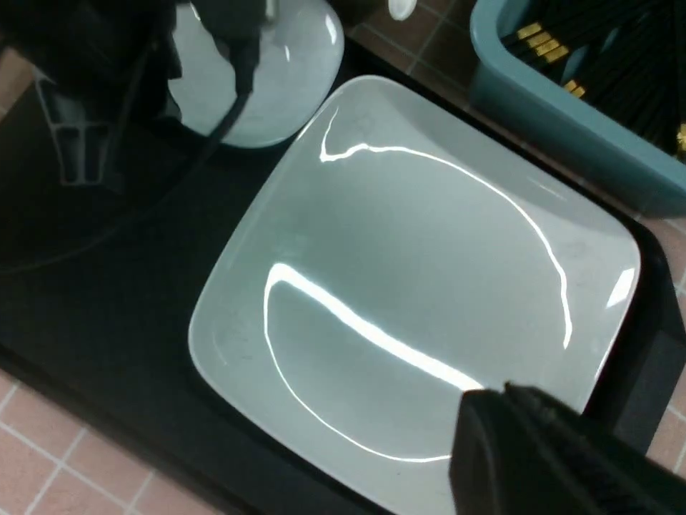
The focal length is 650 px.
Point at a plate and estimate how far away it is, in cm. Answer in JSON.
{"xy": [416, 286], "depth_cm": 42.9}
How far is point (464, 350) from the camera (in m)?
0.425
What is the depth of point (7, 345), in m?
0.391
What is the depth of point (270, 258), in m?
0.419
